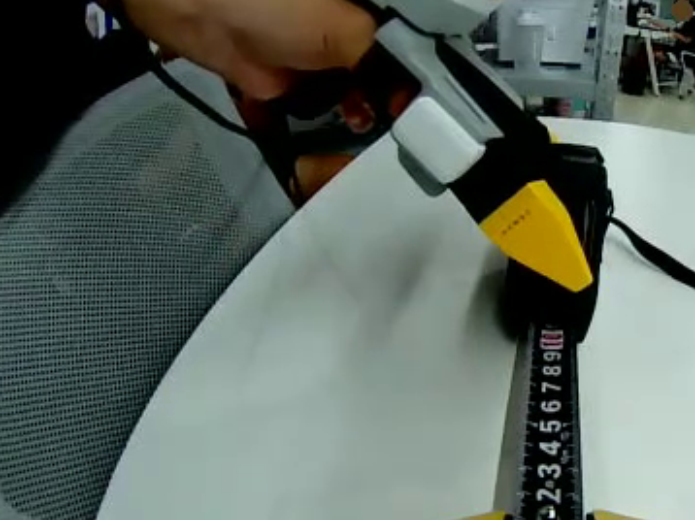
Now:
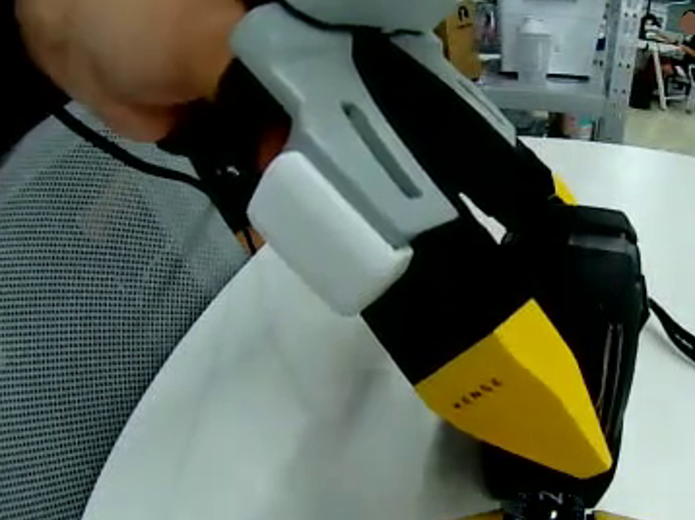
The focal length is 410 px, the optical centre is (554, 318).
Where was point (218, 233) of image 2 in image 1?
[269, 188]
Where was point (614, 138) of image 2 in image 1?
[604, 118]
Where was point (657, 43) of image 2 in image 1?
[649, 30]
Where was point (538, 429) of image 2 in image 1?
[541, 248]
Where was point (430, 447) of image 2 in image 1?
[461, 314]
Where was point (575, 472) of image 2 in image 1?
[570, 285]
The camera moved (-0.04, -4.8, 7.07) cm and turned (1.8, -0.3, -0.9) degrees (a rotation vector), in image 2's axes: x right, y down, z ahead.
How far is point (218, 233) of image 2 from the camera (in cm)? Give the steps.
Match in image 1: (269, 188)
Lens distortion: too large to triangulate
Estimated depth ≈ 22.3 cm
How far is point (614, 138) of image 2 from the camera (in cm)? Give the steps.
Match in image 1: (604, 118)
Lens distortion: too large to triangulate
Estimated depth ≈ 85.1 cm
